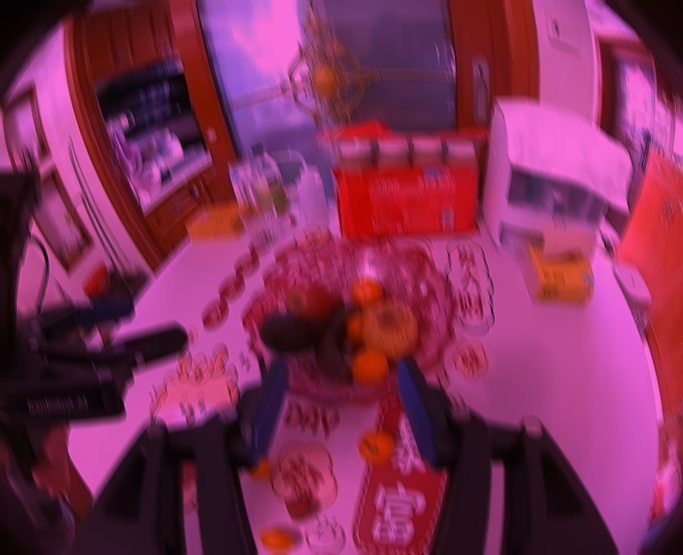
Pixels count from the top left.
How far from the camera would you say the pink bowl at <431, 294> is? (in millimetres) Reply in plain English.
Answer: Looks like 344 mm.
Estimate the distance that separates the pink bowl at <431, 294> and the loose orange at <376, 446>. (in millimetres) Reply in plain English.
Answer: My estimate is 210 mm.
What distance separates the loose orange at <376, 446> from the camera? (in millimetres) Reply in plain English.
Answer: 237 mm from the camera.
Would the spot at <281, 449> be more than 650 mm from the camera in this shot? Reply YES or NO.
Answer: NO
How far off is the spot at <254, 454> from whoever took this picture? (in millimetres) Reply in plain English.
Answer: 62 mm or so.
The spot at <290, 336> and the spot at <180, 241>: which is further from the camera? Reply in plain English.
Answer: The more distant is the spot at <180, 241>.
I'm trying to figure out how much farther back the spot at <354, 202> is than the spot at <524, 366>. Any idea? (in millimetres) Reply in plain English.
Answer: Around 167 mm, I think.
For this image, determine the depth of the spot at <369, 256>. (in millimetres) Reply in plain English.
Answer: Around 414 mm.
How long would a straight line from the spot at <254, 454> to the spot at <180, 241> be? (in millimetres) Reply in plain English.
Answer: approx 1654 mm
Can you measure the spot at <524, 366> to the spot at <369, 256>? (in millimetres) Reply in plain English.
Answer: About 296 mm apart.
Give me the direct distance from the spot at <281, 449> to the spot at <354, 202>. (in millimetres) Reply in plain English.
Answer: That's roughly 415 mm.
